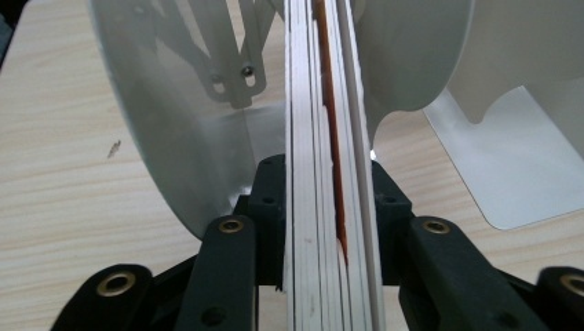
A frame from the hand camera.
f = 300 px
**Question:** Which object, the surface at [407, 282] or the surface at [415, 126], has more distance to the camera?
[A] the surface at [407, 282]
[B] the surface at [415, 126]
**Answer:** B

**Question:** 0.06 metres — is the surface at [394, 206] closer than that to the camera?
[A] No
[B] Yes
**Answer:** A

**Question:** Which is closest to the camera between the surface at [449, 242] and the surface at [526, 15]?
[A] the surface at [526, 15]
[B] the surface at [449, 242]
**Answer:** B

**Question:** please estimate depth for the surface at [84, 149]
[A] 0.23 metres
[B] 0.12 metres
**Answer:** A

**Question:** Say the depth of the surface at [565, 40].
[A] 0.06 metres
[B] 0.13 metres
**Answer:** B

